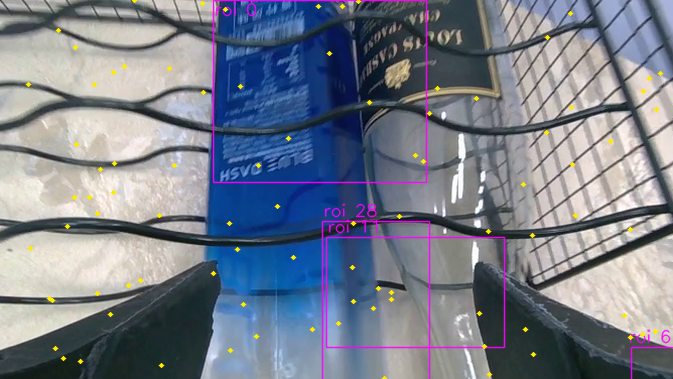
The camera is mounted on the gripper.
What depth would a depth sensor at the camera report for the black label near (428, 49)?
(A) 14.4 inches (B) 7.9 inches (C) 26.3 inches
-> (B)
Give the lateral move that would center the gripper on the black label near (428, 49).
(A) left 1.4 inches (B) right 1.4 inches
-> (B)
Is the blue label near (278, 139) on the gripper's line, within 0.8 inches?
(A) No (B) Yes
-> (A)
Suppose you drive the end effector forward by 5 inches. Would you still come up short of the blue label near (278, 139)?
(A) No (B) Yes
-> (A)
